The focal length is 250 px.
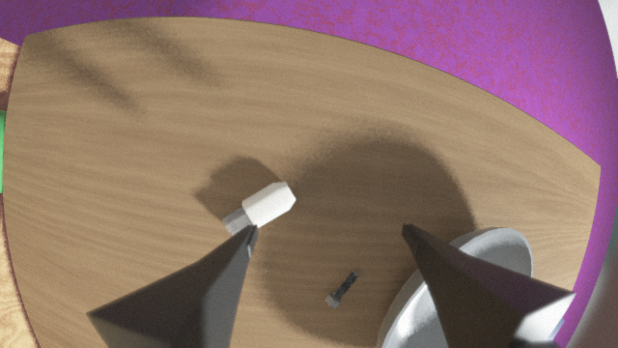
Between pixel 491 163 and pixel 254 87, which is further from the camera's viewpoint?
pixel 491 163

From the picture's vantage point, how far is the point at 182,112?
13.5 cm

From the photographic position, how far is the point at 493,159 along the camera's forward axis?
17.0 centimetres

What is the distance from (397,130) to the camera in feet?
0.51

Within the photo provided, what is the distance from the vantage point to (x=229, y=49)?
0.14 meters

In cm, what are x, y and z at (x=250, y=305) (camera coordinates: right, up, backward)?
(-4.0, -8.9, -15.1)

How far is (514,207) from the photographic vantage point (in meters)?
0.18

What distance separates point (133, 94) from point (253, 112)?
8.2 cm

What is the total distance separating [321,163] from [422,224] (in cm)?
8.6

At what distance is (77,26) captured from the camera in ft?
0.37

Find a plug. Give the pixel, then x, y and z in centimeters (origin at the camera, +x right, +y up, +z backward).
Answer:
(261, 207), at (-2.6, -1.8, -13.3)

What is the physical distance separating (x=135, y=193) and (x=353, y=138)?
0.14m

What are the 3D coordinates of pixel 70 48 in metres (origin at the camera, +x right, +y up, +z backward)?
(-0.184, 0.097, -0.114)

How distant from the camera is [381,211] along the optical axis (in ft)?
0.52

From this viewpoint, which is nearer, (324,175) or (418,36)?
(324,175)

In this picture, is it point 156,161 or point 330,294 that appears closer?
point 156,161

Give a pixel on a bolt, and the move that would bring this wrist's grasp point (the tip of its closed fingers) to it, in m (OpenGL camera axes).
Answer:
(341, 290), offset (0.011, -0.052, -0.048)

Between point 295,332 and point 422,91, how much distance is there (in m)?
0.19

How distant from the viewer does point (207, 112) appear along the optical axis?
13.7 cm
